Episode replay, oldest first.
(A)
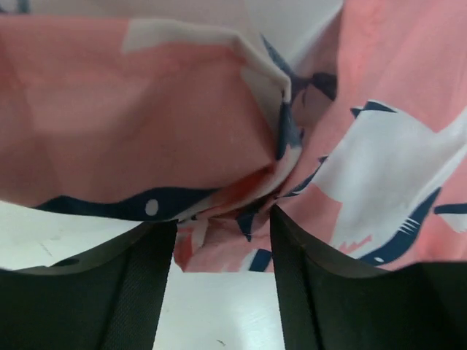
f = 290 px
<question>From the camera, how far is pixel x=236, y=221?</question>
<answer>0.142 m.</answer>
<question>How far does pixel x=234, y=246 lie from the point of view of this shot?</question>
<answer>0.147 m.</answer>
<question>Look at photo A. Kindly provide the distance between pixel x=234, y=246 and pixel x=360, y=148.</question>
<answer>0.084 m.</answer>
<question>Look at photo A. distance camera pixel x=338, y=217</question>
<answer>0.171 m.</answer>
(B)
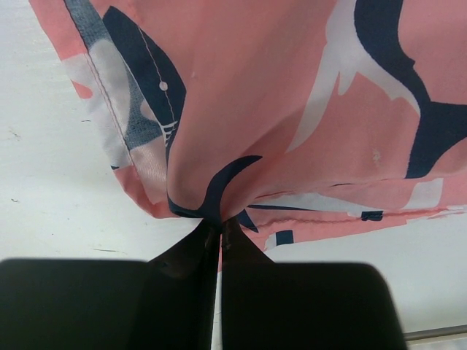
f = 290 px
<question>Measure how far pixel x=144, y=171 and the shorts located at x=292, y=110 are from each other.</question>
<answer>0.072 m.</answer>
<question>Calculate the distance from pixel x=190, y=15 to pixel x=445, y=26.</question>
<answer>0.093 m.</answer>
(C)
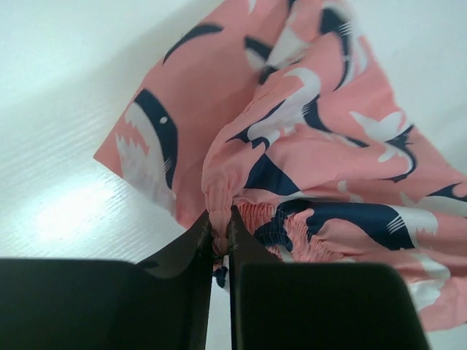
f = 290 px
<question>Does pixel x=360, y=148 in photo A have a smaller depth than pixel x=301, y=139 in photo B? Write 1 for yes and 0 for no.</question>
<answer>0</answer>
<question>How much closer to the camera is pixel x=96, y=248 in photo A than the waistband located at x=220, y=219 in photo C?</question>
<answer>0.038 m.</answer>
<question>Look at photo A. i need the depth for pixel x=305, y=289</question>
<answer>0.078 m.</answer>
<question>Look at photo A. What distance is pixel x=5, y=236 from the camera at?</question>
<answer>0.138 m.</answer>
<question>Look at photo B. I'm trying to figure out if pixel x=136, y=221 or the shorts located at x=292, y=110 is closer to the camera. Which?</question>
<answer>The shorts located at x=292, y=110.</answer>
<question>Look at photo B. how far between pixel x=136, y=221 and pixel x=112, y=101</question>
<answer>0.078 m.</answer>
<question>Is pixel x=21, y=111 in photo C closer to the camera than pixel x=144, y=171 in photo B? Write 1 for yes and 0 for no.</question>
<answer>0</answer>
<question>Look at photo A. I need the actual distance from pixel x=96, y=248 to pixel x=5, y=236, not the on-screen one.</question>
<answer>0.084 m.</answer>
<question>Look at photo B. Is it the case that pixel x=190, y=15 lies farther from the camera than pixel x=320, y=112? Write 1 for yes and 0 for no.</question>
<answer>0</answer>
